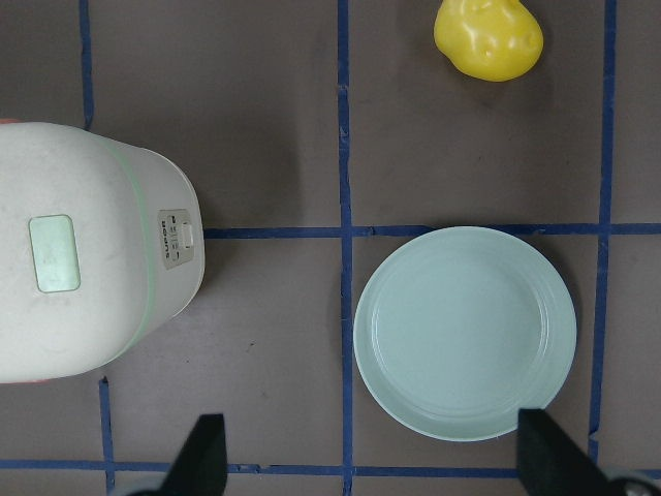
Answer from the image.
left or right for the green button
left
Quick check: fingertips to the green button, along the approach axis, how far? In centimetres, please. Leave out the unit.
12.7
